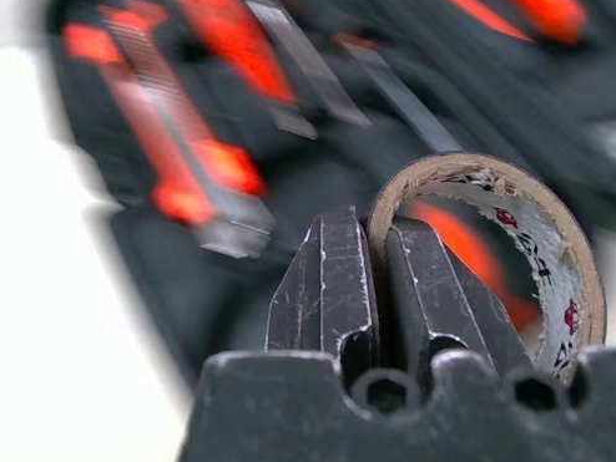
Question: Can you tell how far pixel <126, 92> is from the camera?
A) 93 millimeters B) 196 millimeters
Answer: B) 196 millimeters

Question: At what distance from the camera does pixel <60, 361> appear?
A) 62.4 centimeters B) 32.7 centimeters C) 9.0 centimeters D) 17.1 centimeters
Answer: D) 17.1 centimeters

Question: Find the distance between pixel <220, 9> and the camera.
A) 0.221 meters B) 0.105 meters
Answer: A) 0.221 meters

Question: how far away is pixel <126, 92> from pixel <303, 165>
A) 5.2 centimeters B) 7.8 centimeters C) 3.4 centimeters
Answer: B) 7.8 centimeters

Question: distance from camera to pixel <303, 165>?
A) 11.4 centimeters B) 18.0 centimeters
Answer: B) 18.0 centimeters

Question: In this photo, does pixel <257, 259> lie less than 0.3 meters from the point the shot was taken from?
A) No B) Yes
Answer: B) Yes

